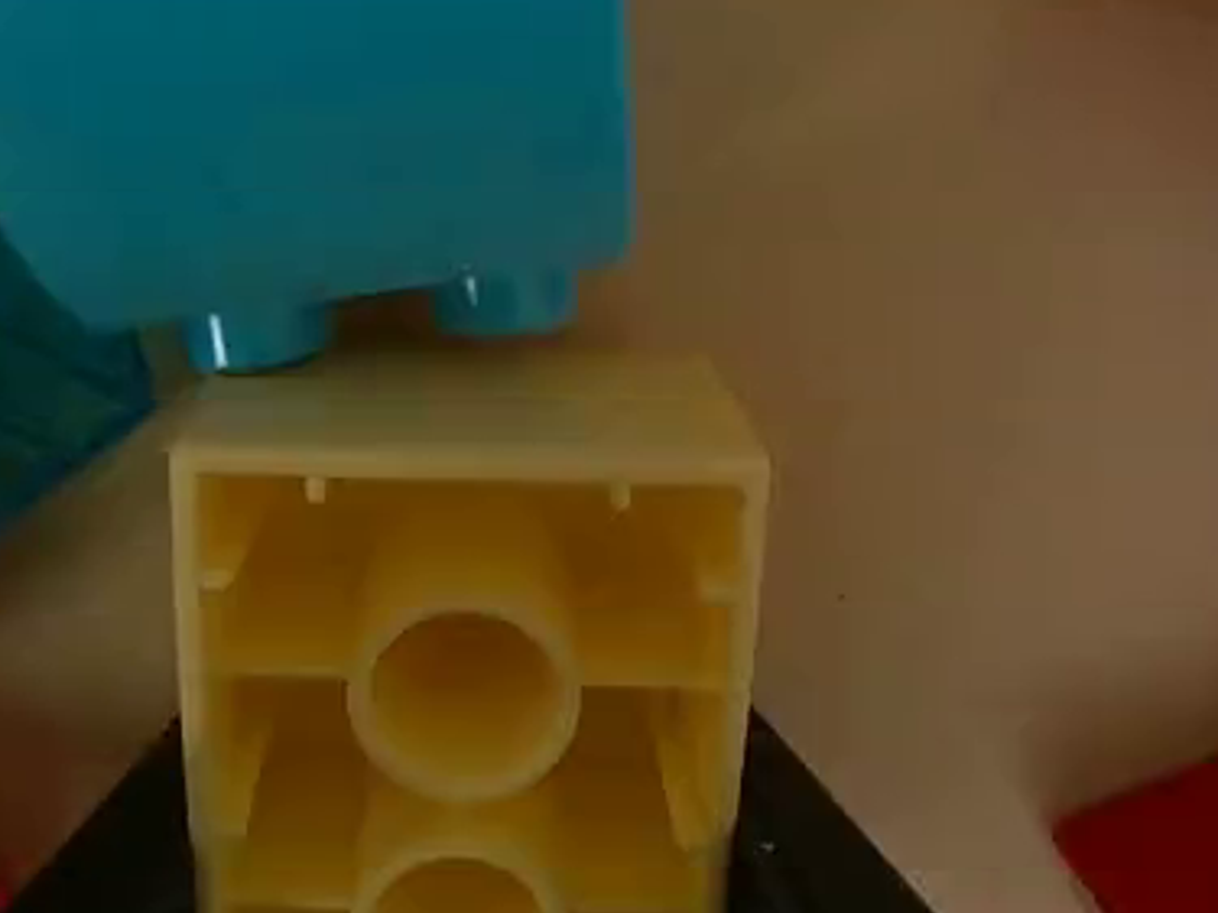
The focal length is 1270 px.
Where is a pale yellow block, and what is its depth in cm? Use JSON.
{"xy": [469, 573], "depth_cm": 7.0}
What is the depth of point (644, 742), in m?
0.080
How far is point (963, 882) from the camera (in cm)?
10.0
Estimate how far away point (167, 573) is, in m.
0.095
